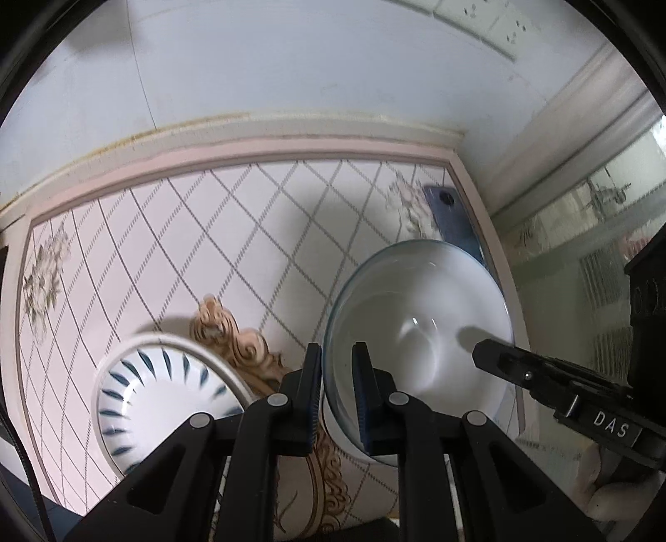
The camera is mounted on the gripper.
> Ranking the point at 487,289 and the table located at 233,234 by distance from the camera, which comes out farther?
table located at 233,234
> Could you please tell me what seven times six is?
Seven times six is 42.
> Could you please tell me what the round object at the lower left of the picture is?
A patterned plate
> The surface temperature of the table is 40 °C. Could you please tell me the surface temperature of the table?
The surface temperature of the table is 40 °C.
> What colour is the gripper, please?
Black
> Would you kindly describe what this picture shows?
A black gripper is at a white bowl on a table with a diamond-patterned covering, with a white plate with blue marks to the left and a flat dark blue object near the far right corner.
